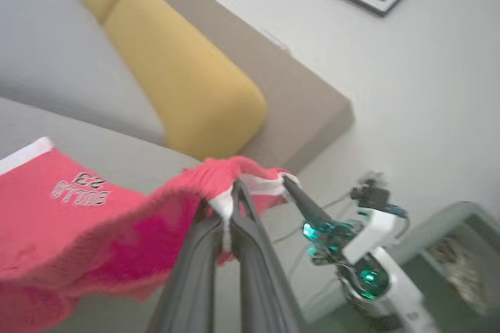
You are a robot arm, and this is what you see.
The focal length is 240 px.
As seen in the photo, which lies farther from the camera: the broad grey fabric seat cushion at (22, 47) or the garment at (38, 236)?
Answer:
the broad grey fabric seat cushion
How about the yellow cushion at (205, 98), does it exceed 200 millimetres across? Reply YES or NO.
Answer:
YES
